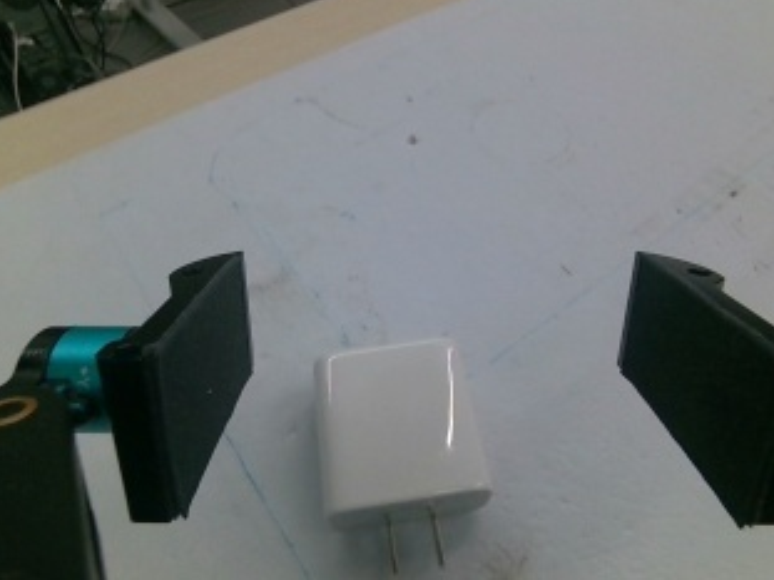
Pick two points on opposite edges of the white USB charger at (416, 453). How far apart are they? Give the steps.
True size ≈ 4.6 cm
Endpoints: (322, 468), (482, 443)
Apparent size = √((482 - 322)² + (468 - 443)²) = 162 px
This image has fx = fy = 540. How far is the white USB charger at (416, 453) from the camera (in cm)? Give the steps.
Distance = focal length · true size / apparent size = 540 · 4.6 / 162 = 15.3 cm
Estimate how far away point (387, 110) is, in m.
0.284
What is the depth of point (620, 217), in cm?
23.8
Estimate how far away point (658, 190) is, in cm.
24.7
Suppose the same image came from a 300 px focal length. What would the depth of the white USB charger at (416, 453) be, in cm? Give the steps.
Distance = focal length · true size / apparent size = 300 · 4.6 / 162 = 8.5 cm
